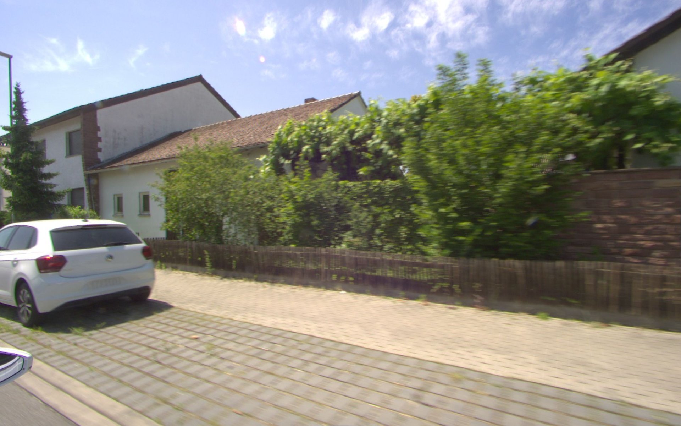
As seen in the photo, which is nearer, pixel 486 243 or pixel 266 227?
pixel 486 243

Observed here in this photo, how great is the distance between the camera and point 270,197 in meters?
8.52

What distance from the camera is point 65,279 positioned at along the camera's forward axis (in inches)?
189

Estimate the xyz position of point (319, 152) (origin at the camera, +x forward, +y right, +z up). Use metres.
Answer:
(9.65, -0.60, 1.78)

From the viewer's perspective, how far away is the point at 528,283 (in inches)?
213

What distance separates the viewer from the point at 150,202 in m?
14.9

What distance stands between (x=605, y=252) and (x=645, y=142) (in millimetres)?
1933

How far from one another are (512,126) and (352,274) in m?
3.65

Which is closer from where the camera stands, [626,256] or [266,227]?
[626,256]

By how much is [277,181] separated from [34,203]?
40.3ft

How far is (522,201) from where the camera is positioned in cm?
525

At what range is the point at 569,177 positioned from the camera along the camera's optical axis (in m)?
5.67

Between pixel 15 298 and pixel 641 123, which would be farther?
pixel 641 123

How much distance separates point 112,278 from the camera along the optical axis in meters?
5.26

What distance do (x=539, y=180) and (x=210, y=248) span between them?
23.7 ft

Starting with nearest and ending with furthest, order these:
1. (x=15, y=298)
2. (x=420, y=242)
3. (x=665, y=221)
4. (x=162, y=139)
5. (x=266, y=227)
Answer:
(x=15, y=298) < (x=665, y=221) < (x=420, y=242) < (x=266, y=227) < (x=162, y=139)

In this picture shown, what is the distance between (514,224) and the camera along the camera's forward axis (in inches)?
213

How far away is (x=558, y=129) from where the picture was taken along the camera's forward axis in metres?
6.10

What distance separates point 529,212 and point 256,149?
27.8ft

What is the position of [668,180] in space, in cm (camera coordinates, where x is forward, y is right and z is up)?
(555, 522, 59)

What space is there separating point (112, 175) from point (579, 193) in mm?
18525

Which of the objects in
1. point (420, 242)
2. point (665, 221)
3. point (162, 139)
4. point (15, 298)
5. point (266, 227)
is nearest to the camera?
point (15, 298)

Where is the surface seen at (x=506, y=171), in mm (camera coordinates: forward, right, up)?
(5001, 2374, 658)
